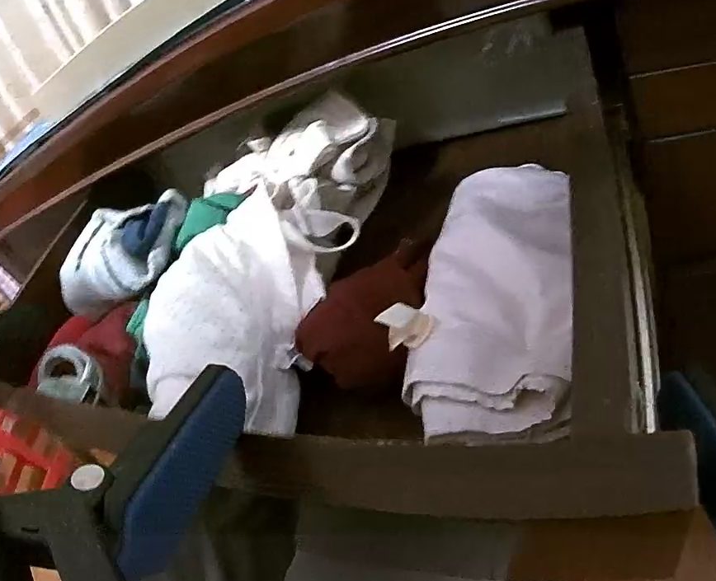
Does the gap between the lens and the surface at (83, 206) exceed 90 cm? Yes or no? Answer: no
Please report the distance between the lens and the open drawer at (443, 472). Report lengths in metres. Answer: roughly 0.095 m
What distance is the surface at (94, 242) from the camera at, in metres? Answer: roughly 0.267 m
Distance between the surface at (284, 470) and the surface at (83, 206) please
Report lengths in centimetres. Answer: roughly 32.4 cm
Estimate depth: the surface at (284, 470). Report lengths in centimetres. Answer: roughly 11.2 cm
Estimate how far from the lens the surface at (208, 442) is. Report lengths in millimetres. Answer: roughly 101 mm
